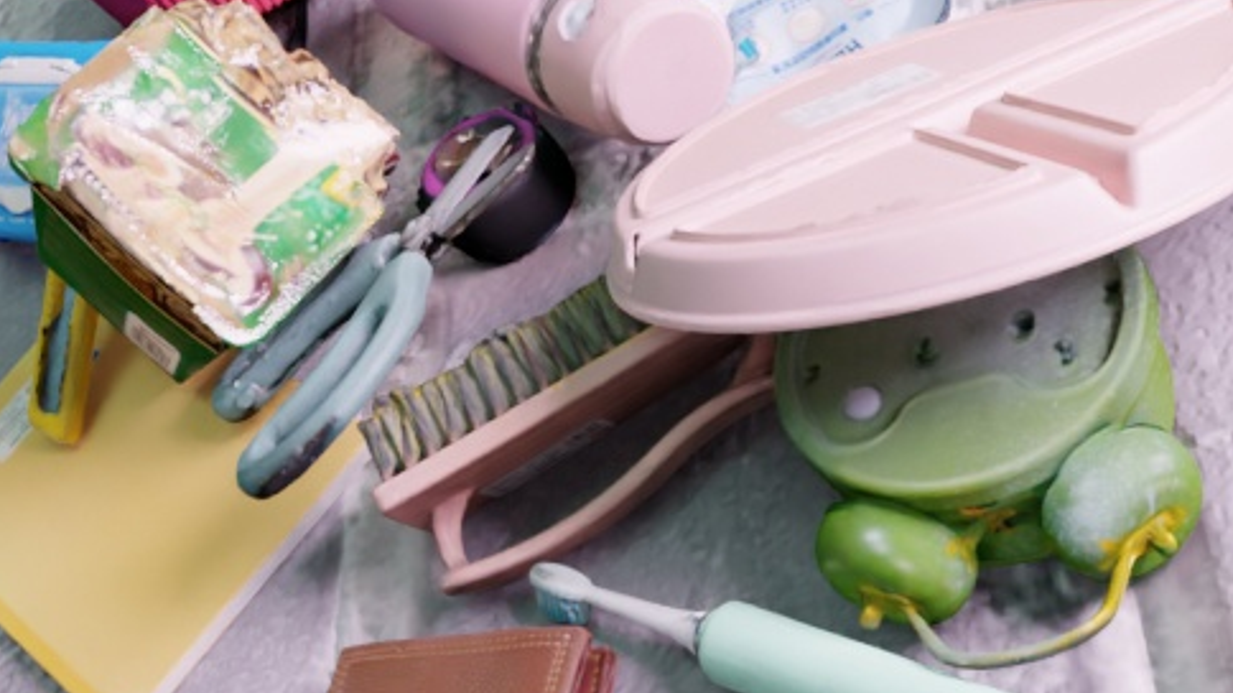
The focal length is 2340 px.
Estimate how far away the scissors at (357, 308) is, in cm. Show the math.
Edge pixels: (535, 159), (239, 456)
Real size across the line of sight ≈ 14.8 cm
Size in the image = √((535 - 239)² + (456 - 159)²) = 419 px
Depth = focal length × real size / size in the image = 2340 × 14.8 / 419 = 82.7 cm
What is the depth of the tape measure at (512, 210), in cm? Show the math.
Edge pixels: (446, 242), (558, 139)
Real size across the line of sight ≈ 5.8 cm
Size in the image = √((558 - 446)² + (242 - 139)²) = 152 px
Depth = focal length × real size / size in the image = 2340 × 5.8 / 152 = 89.3 cm
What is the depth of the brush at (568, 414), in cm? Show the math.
Edge pixels: (434, 545), (773, 341)
Real size across the line of sight ≈ 13.3 cm
Size in the image = √((773 - 434)² + (545 - 341)²) = 396 px
Depth = focal length × real size / size in the image = 2340 × 13.3 / 396 = 78.6 cm
